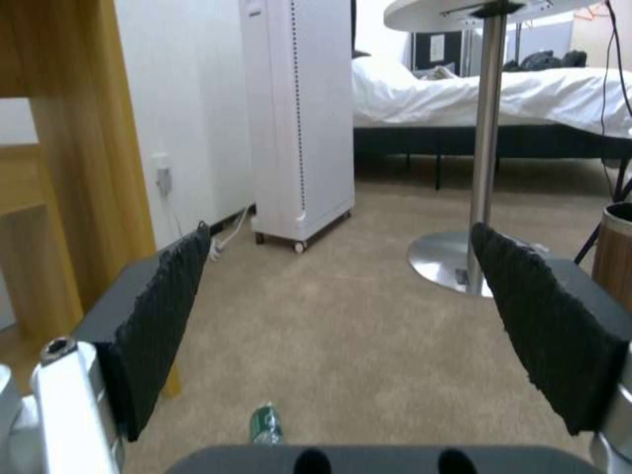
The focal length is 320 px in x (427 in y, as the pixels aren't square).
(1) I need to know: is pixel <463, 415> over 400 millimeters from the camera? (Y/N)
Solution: Y
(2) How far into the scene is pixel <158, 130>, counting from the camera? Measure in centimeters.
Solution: 146.2 centimeters
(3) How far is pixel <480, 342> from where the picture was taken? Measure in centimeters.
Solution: 91.9 centimeters
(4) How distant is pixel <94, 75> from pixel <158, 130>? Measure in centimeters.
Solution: 86.8 centimeters
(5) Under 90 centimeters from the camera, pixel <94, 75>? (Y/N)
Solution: Y
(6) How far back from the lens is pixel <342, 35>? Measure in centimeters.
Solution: 158.6 centimeters
